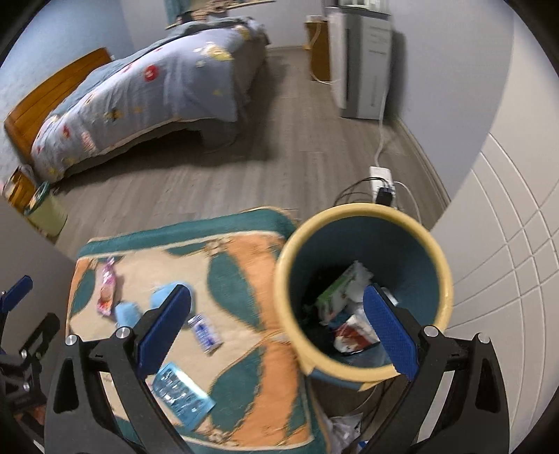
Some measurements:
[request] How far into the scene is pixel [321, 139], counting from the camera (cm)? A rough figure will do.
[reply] It's about 87 cm away.
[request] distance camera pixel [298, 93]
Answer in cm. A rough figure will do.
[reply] Roughly 120 cm.
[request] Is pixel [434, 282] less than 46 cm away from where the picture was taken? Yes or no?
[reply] Yes.
